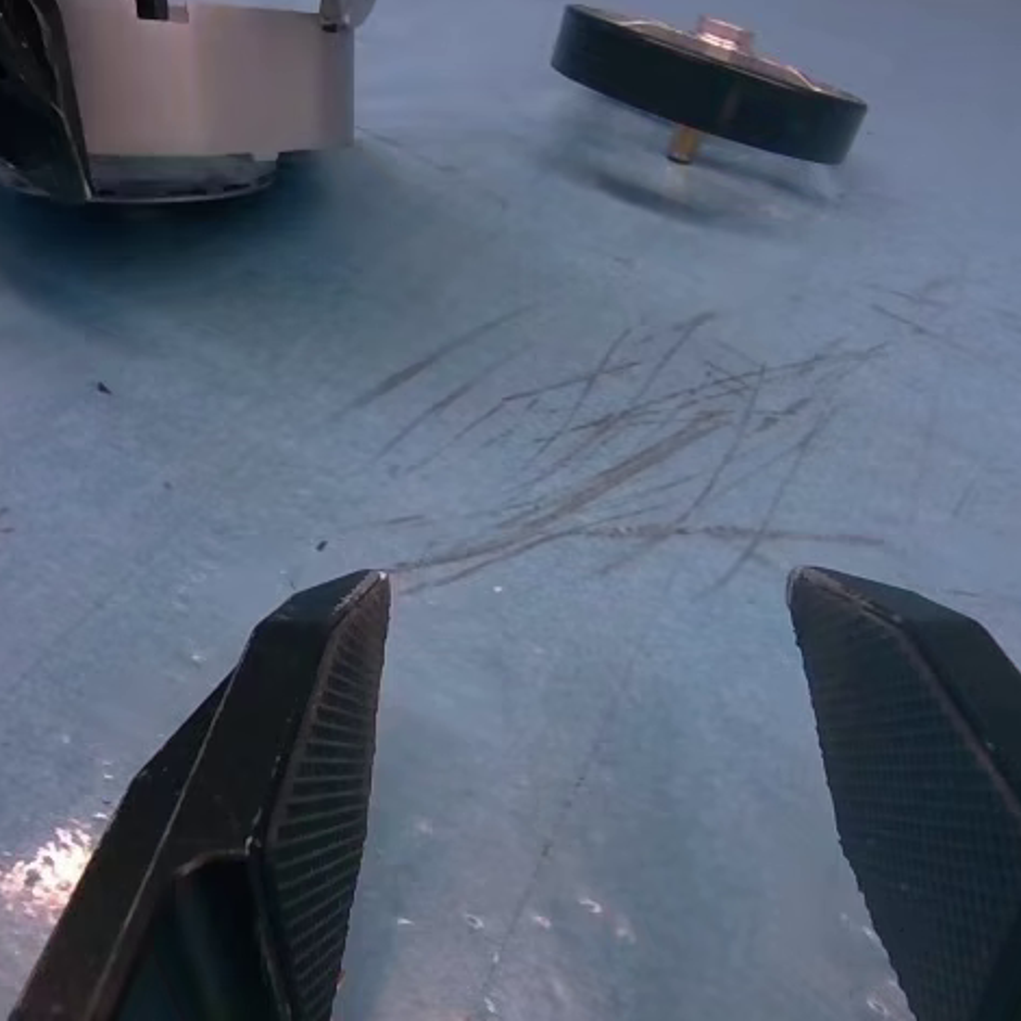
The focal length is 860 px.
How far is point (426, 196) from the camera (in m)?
0.218
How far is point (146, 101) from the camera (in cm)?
15.9
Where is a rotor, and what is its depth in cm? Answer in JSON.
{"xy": [711, 77], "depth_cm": 20.5}
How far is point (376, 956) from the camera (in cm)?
10.3
